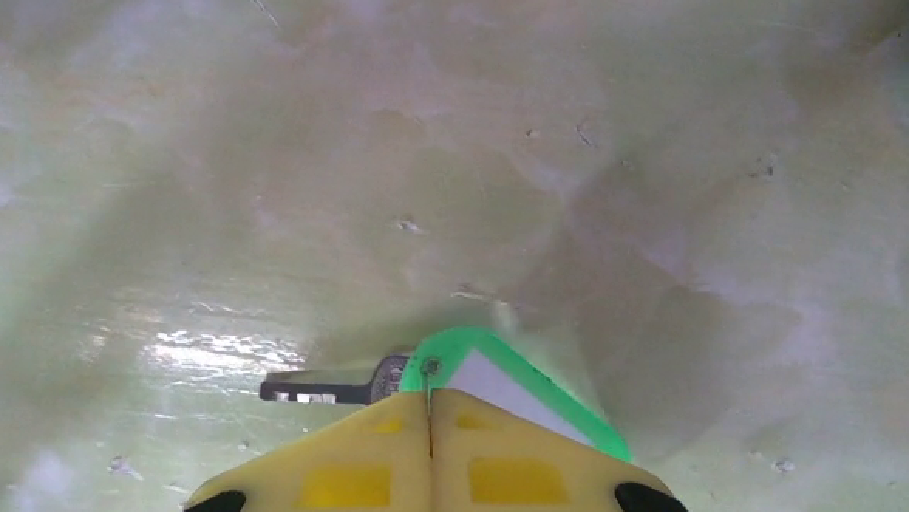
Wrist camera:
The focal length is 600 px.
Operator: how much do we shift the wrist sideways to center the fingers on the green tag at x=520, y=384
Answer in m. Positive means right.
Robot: 0.016
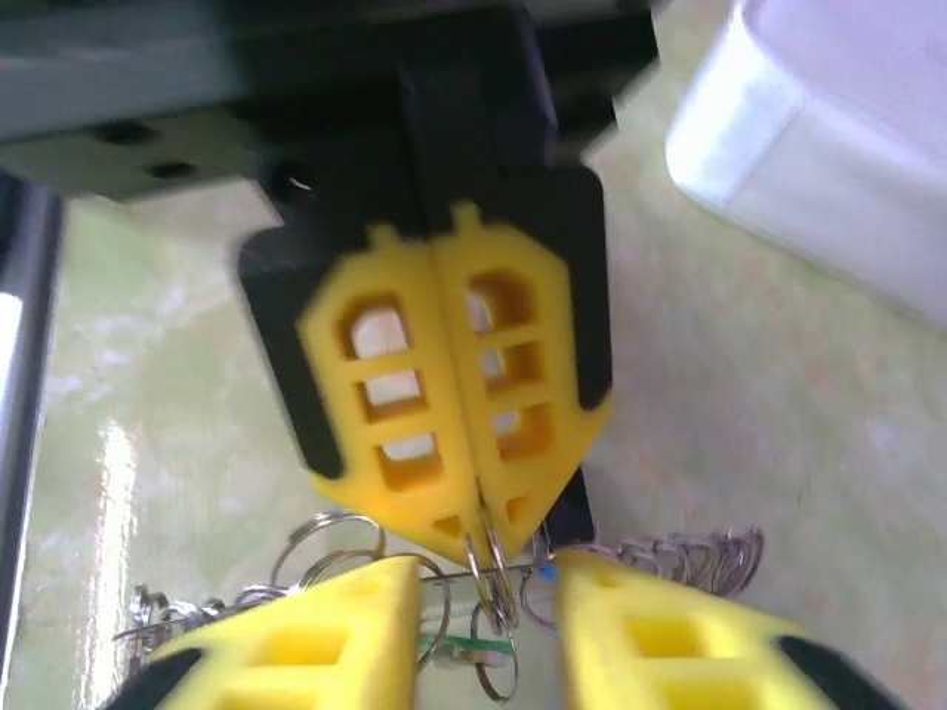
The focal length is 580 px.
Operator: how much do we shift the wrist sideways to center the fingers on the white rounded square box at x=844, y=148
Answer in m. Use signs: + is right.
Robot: 0.190
